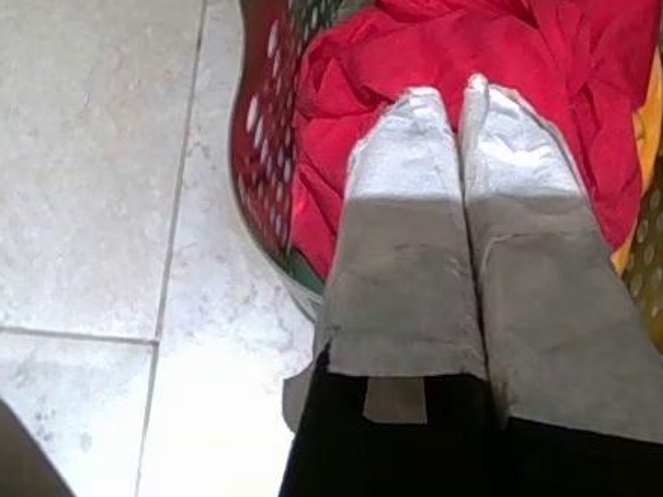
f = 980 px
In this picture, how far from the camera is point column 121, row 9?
Looking through the camera, point column 121, row 9 is about 29.7 in away.
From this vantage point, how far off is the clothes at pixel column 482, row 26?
In camera coordinates, the clothes at pixel column 482, row 26 has a depth of 21.6 in.
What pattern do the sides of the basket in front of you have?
Rows of small holes
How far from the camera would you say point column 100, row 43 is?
Relative to the camera, point column 100, row 43 sits at a depth of 29.4 in.
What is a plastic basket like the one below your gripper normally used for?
Holding laundry
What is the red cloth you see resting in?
A plastic basket
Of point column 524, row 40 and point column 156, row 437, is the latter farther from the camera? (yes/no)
Yes
